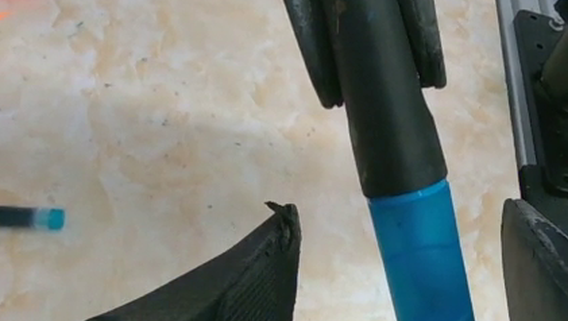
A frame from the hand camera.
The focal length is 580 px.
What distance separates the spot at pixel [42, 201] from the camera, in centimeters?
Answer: The depth is 30.5cm.
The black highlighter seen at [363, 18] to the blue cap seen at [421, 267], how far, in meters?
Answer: It's about 0.046m.
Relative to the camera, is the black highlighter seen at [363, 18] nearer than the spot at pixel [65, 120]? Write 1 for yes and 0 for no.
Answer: 1
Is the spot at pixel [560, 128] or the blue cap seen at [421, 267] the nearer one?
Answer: The blue cap seen at [421, 267], it seems.
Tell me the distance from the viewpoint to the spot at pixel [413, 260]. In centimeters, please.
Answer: I'd say 10.3cm.
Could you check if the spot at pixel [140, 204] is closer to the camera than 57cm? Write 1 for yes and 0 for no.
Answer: 1
